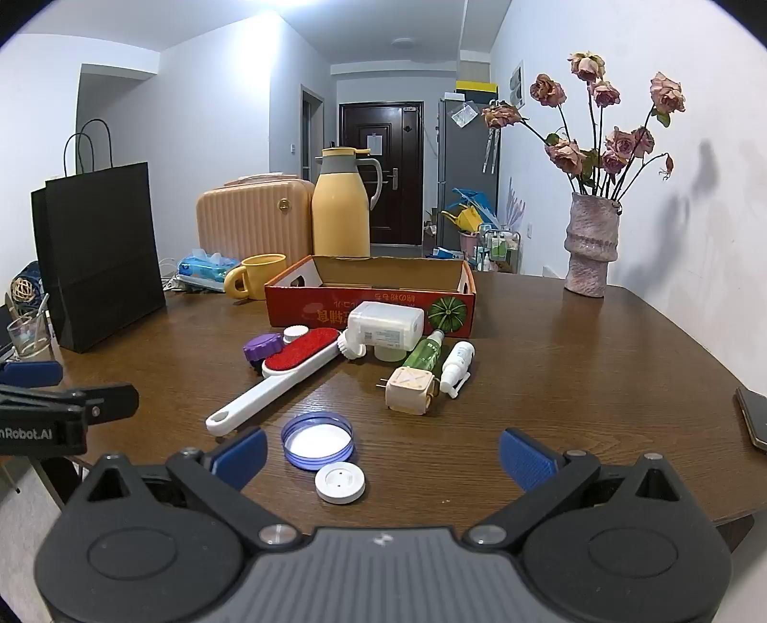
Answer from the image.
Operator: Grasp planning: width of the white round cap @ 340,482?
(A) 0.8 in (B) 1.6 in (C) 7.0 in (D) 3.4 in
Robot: B
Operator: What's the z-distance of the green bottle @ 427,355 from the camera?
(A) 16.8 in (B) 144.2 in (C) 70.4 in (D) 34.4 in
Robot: A
